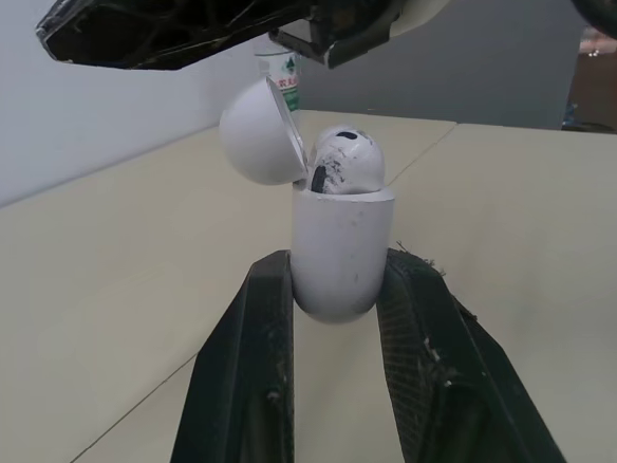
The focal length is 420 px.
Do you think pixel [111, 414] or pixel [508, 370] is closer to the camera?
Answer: pixel [508, 370]
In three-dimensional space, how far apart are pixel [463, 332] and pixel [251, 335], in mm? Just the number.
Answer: 34
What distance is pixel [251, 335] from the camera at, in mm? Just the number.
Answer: 66
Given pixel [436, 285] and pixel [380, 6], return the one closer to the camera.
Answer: pixel [436, 285]
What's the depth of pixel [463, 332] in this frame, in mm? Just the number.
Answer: 67
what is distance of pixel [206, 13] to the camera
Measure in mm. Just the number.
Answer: 86
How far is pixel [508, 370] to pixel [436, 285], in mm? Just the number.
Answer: 18
